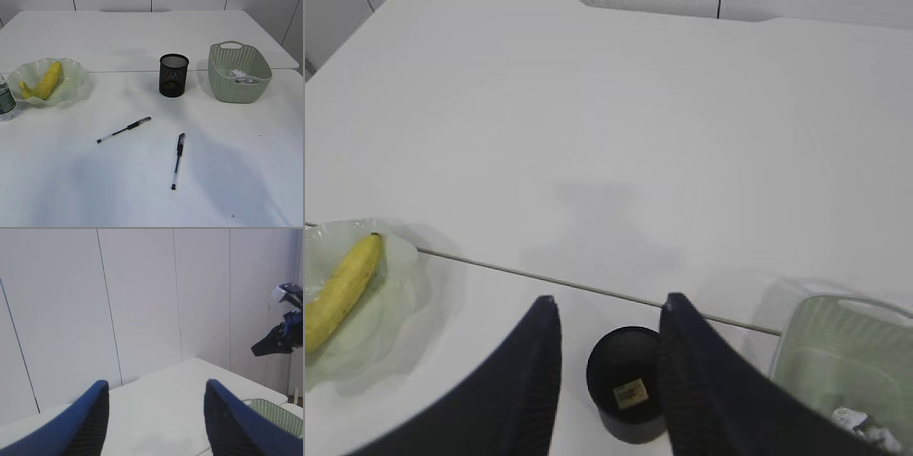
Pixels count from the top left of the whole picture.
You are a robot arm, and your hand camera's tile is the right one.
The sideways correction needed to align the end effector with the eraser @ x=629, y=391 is 2.8 centimeters right.
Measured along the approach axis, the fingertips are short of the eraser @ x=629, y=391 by 25.7 centimeters.
